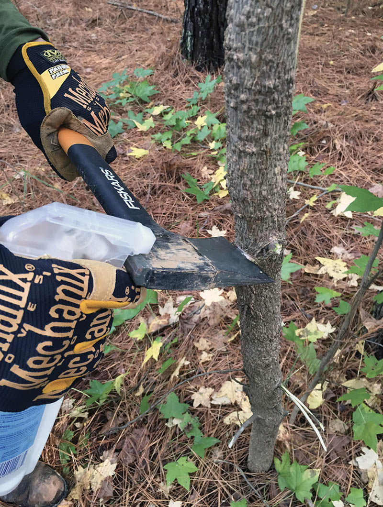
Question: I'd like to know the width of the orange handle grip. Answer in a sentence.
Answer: Side to side, the width of the orange handle grip is about 3.4 cm.

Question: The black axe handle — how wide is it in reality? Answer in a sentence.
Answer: The real width of the black axe handle is roughly 3.6 cm.

